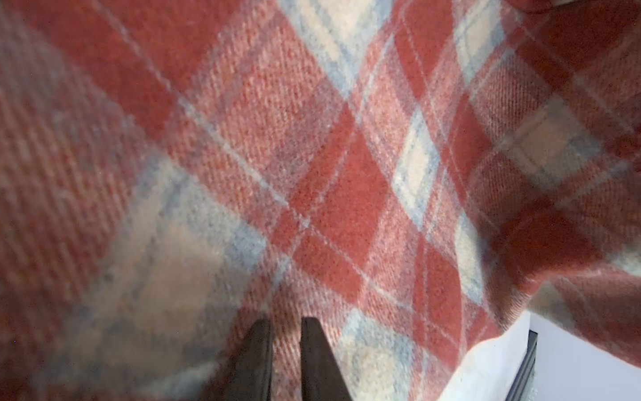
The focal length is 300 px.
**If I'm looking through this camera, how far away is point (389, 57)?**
4.8 inches

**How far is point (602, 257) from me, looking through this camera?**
8.3 inches

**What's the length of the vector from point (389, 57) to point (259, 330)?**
4.2 inches

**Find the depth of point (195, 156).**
2.6 inches

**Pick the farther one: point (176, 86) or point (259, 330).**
Point (259, 330)

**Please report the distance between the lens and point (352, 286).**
4.9 inches

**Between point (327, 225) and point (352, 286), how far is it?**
1.2 inches

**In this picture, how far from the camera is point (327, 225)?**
4.3 inches

